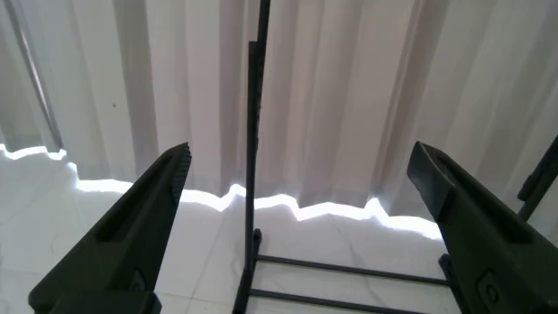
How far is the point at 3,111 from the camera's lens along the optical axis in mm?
1360

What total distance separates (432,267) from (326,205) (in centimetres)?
46.3

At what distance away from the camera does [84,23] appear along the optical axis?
104.9cm

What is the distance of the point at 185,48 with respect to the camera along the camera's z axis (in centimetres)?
108.7

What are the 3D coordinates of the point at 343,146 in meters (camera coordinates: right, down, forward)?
(0.263, -0.041, 1.213)

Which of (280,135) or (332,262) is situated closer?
(332,262)

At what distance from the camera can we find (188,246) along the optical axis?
103.2cm

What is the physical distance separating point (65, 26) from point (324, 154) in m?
1.117

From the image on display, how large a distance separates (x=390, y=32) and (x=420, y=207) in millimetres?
743

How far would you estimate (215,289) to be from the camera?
899 mm

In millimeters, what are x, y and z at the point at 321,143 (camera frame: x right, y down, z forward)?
(173, -52, 1210)

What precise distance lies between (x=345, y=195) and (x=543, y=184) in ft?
2.355

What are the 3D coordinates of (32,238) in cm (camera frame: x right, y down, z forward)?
(-86.3, 28.6, 100.0)

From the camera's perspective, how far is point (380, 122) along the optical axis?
3.745ft

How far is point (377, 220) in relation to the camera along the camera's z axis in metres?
1.243

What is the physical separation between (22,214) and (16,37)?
0.730 meters

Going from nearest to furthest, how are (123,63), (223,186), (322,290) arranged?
(322,290) < (123,63) < (223,186)

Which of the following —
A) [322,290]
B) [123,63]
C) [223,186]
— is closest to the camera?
[322,290]

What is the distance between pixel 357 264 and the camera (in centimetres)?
103.9

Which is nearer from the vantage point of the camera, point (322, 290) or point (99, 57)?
point (322, 290)

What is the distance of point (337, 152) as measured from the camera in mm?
1236

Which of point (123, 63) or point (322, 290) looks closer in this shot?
point (322, 290)

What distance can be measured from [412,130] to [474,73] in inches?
10.93
